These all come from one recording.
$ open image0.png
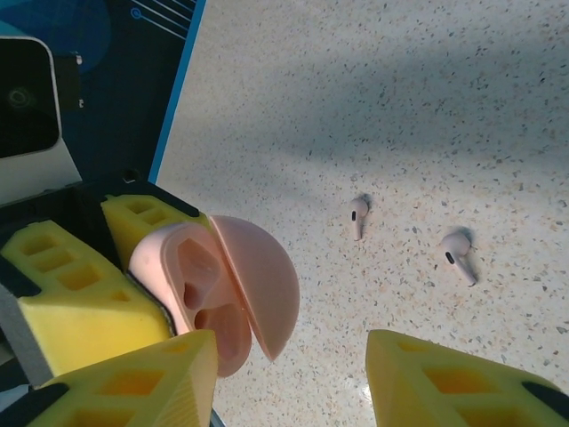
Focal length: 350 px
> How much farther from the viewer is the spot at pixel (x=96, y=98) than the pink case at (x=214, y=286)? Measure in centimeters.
52.4
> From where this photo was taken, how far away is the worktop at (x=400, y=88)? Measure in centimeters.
27.4
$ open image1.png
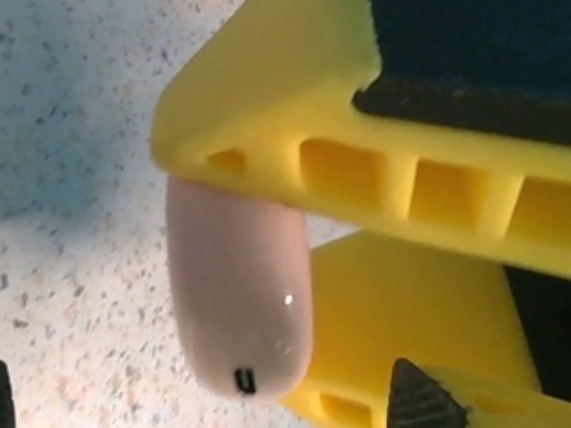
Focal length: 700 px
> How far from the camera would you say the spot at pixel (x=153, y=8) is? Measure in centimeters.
21.7
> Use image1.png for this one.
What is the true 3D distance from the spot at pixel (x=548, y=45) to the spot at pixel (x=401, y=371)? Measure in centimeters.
4.6
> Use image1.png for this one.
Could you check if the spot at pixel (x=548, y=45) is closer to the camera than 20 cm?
yes
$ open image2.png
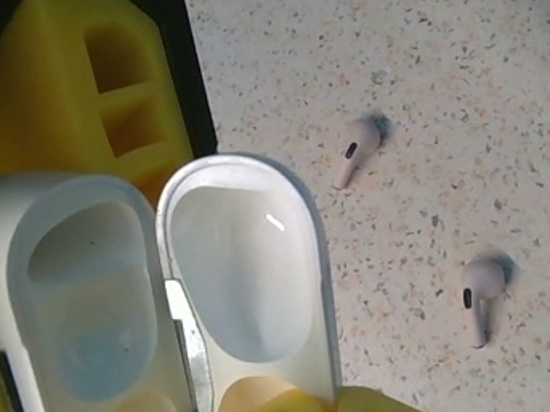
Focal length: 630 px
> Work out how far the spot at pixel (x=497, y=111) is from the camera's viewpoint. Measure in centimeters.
25.0
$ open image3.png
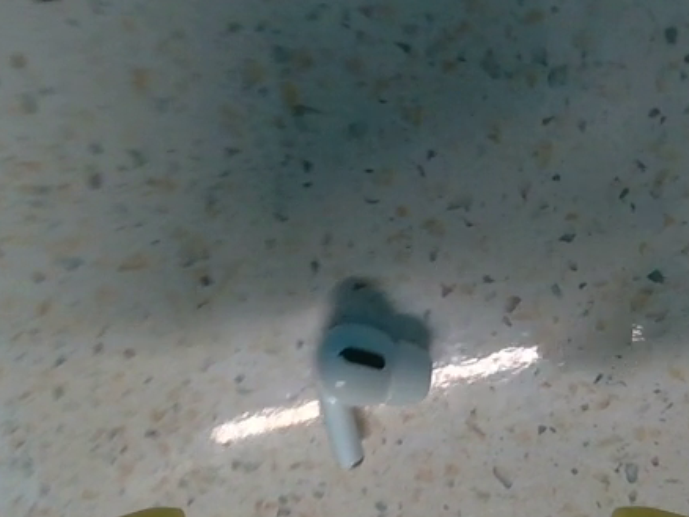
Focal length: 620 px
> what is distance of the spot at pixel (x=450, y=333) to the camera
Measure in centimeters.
11.7
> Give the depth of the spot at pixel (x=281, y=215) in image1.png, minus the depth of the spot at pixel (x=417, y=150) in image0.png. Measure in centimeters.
-15.8
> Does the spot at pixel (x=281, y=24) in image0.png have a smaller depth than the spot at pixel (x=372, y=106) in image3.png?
no
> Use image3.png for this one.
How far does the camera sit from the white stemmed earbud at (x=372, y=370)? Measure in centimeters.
10.8
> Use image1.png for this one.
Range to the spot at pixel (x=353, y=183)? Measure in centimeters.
8.9
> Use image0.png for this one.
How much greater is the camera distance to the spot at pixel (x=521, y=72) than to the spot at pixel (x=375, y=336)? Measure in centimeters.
12.5
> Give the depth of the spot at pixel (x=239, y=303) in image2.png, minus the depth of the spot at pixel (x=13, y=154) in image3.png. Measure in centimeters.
-3.3
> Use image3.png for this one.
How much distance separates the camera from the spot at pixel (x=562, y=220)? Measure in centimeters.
10.7
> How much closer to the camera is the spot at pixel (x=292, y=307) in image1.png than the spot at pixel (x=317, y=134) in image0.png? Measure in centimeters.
23.7
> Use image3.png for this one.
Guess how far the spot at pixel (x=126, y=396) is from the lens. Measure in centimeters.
13.4
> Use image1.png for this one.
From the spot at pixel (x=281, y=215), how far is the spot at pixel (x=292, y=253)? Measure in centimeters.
0.6
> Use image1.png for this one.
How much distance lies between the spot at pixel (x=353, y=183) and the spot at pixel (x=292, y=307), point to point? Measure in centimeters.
2.0
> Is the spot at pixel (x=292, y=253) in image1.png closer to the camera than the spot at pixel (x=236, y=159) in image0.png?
yes
